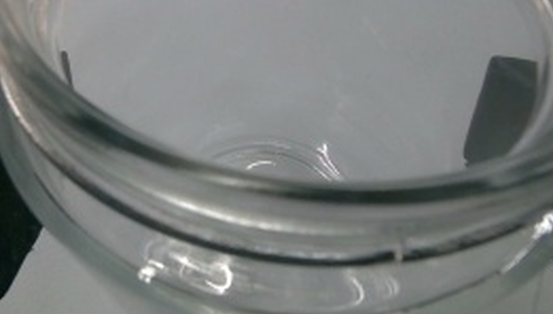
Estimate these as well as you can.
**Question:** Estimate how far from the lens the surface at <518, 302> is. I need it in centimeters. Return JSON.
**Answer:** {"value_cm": 16.9}

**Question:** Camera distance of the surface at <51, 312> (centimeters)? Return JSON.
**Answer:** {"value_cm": 15.9}

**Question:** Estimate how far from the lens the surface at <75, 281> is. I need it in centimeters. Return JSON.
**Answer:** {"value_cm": 16.5}

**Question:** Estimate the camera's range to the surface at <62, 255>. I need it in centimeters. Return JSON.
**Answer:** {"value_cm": 16.9}

